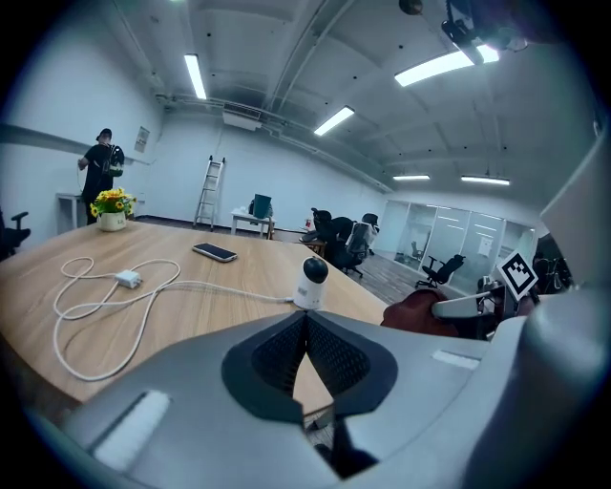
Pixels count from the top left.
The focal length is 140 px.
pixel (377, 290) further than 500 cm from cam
no
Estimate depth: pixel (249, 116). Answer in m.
The z-distance from the camera to pixel (249, 116) is 2.643 m.
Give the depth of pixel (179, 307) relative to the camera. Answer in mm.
Relative to the camera, pixel (179, 307) sits at a depth of 203 mm.
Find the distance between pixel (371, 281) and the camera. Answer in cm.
Pixel (371, 281) appears at a camera distance of 259.9 cm.
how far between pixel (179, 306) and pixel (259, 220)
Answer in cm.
The direct distance between pixel (179, 306) and pixel (259, 220) works out to 161.7 cm.
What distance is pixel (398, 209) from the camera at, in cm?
In this image, the depth of pixel (398, 209) is roughly 510.9 cm.
